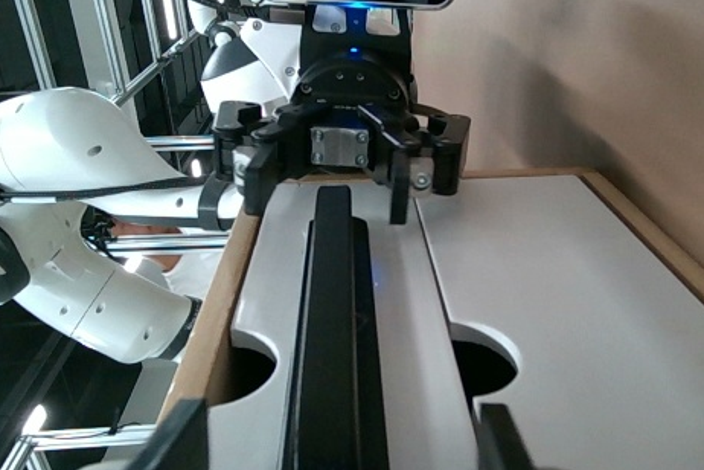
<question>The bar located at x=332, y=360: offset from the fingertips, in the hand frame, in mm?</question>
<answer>left 3 mm, then up 20 mm, then back 3 mm</answer>
